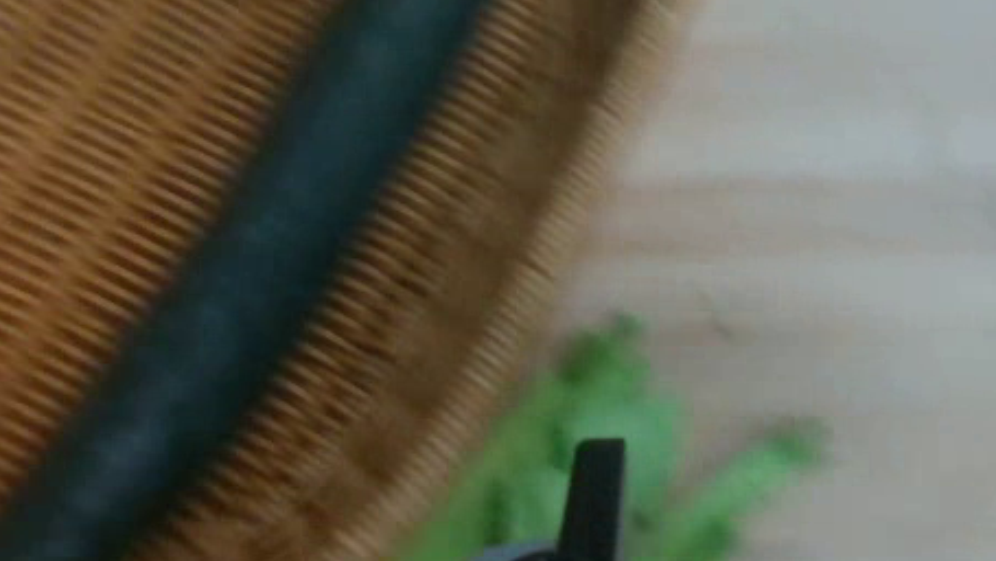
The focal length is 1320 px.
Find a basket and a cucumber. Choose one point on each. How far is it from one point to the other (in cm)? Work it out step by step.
Basket: at (125, 44), depth ≈ 40.9 cm
Cucumber: at (281, 244), depth ≈ 33.9 cm
Difference in the image plane ≈ 9.2 cm
Depth difference = 40.9 − 33.9 = 7.0 cm
Total distance = √(difference in the image plane² + depth difference²) = √(9.2² + 7.0²) = 11.6 cm
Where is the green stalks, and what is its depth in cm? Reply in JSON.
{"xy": [537, 478], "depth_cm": 36.1}
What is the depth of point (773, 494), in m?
0.37
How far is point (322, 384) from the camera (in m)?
0.36
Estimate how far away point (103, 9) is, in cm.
41.4
